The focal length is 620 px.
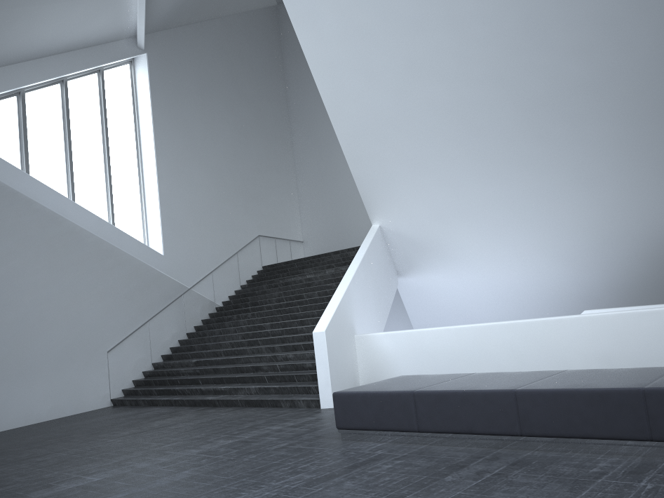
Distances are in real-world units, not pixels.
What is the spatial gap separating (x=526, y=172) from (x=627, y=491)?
27.3ft

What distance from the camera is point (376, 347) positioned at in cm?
1174

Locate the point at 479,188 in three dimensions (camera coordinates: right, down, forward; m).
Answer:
(3.06, -1.26, 12.97)

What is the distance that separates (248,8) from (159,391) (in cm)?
1548

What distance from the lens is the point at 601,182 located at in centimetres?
1123

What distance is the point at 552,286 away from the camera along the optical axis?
47.6 feet

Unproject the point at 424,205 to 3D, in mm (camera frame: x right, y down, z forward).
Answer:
(2135, -996, 14394)

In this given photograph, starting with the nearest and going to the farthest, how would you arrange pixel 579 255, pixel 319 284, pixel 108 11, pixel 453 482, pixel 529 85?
pixel 453 482, pixel 529 85, pixel 579 255, pixel 108 11, pixel 319 284

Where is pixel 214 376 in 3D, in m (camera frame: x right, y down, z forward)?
(-2.54, 2.76, 13.45)

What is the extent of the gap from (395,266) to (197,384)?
21.2 ft

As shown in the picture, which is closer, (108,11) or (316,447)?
(316,447)

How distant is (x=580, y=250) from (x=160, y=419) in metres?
8.98

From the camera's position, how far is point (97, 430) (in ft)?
34.7

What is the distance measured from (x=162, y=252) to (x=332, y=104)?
6906mm

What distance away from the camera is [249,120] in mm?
22488

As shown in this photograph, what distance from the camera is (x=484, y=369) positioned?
10.3m

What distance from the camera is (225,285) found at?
19555 mm

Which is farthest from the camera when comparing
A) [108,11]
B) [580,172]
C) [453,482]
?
[108,11]

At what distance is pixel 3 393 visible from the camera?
12.1 meters

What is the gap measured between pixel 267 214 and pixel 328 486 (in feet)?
58.2

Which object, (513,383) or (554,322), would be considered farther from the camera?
(554,322)

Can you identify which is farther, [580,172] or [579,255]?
[579,255]

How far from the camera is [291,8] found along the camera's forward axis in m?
11.5
